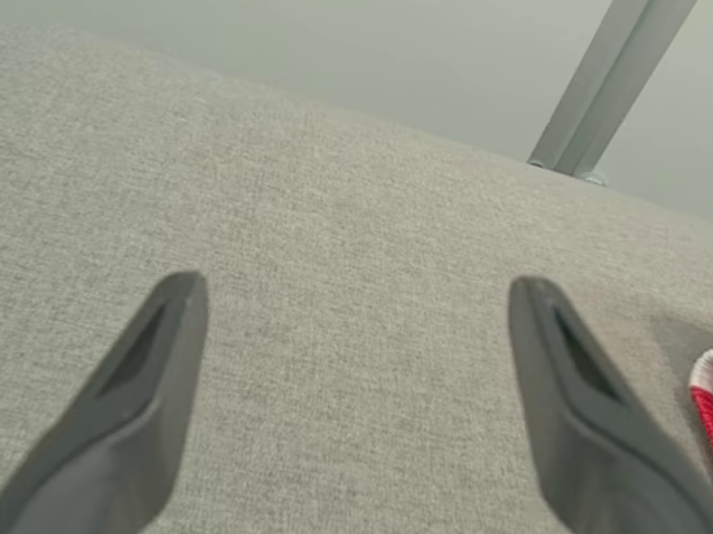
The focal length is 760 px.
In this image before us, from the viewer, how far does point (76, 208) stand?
27.2 cm

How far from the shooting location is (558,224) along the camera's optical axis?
389mm

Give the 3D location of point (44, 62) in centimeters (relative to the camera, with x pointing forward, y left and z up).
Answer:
(35.7, 15.1, 9.9)

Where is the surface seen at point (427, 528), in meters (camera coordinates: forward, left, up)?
(0.216, -0.020, -0.074)

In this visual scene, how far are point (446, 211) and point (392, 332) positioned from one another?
103 mm

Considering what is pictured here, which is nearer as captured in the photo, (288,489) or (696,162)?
(288,489)

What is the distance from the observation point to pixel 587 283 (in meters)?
0.348

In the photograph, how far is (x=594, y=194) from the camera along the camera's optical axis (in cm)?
45.3

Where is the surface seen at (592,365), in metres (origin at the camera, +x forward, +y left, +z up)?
(0.090, -0.028, -0.012)

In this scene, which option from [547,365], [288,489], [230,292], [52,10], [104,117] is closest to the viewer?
[547,365]

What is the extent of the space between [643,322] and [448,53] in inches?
17.26

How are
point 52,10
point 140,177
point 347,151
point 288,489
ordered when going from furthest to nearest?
point 52,10 → point 347,151 → point 140,177 → point 288,489

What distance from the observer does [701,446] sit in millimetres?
286

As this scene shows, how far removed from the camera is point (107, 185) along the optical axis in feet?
0.945

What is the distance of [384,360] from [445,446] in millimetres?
37

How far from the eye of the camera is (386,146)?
40.2 centimetres

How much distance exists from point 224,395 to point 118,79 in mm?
205

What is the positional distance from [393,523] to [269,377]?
0.193 ft

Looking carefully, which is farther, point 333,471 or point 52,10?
point 52,10

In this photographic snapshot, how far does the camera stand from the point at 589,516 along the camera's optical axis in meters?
0.080

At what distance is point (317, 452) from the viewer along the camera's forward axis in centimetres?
22.4

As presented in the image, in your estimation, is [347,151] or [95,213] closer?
[95,213]

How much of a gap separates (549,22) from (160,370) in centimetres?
68.2
